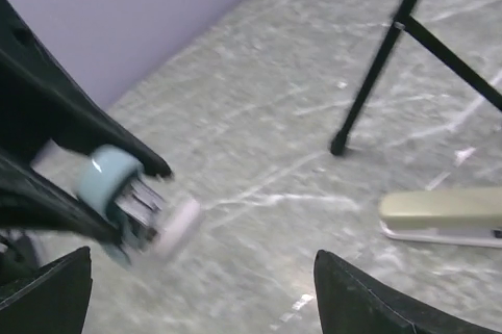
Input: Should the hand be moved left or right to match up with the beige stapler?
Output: right
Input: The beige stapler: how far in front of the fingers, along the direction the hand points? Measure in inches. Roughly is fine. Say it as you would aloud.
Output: four inches
